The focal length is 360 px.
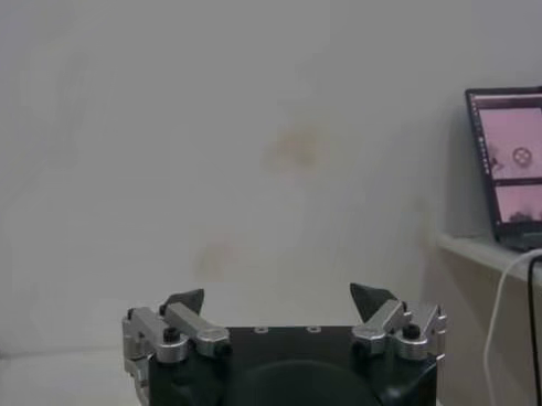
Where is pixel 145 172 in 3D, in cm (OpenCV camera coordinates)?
(-20.0, -4.8, 57.4)

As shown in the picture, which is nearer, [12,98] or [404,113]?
[12,98]

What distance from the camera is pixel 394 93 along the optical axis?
24.43 inches

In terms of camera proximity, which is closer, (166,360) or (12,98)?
(166,360)

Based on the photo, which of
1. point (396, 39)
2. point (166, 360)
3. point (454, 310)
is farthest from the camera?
point (454, 310)

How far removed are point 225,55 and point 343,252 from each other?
1.240ft

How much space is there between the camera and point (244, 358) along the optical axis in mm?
144

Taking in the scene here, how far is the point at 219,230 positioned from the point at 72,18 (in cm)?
39.0

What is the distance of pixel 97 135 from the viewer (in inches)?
22.01

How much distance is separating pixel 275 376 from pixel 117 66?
55.7cm

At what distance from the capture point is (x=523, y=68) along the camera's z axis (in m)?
0.65

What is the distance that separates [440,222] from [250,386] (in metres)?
0.61

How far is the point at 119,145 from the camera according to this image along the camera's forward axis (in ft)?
1.85

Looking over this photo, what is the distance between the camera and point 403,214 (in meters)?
0.64

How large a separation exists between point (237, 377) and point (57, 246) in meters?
0.54

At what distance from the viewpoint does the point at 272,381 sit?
0.13m

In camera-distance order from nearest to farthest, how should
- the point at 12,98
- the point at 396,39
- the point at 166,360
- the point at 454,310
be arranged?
the point at 166,360, the point at 12,98, the point at 396,39, the point at 454,310

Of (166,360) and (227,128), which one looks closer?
(166,360)

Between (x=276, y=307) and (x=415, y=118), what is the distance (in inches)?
15.83

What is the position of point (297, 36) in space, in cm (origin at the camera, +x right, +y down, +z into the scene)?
(4.2, -26.7, 58.9)

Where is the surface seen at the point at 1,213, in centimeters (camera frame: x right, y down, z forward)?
(-41.8, 1.6, 54.9)

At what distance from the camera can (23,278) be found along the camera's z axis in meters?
0.56

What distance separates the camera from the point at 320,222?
62.1cm
